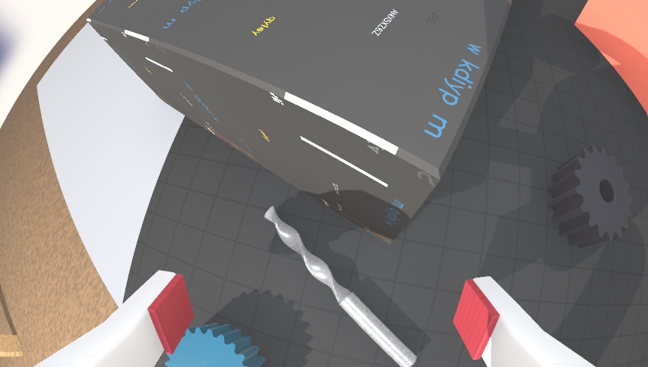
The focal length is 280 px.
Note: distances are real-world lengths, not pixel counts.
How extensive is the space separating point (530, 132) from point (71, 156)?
26.6 centimetres

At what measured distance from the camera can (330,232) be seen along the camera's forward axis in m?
0.10

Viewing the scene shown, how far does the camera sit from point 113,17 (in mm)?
60

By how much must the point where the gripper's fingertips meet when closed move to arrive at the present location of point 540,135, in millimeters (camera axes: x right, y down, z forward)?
(96, -55, 27)

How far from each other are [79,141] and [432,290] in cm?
22.1

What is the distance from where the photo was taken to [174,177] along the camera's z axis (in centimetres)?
11.3

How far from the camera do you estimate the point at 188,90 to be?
69 mm

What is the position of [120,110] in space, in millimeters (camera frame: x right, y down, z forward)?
(-127, -46, 137)

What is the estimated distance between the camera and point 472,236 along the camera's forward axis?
3.47 inches

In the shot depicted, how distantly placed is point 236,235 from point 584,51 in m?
0.23

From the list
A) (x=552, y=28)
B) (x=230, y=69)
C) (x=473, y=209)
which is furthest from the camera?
(x=552, y=28)

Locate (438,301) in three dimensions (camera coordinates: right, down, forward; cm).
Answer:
(3.9, 4.0, 8.3)

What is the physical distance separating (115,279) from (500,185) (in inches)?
6.83

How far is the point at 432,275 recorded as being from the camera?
0.283 ft

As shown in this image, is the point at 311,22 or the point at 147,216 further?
the point at 147,216

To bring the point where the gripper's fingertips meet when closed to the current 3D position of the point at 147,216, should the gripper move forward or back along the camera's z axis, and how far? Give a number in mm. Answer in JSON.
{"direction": "forward", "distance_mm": 39}

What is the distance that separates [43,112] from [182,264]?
0.25m

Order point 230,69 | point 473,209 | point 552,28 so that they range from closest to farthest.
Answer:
point 230,69 < point 473,209 < point 552,28

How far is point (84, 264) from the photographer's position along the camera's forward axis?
977mm

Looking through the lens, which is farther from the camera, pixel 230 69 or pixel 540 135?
pixel 540 135

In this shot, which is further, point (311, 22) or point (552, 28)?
point (552, 28)

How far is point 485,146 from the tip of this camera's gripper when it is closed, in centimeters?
8.6

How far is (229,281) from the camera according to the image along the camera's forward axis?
0.311ft

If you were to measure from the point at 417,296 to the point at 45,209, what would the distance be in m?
2.12

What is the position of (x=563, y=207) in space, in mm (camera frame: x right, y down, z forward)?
(92, 9, 79)

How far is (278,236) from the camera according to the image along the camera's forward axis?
3.86 inches
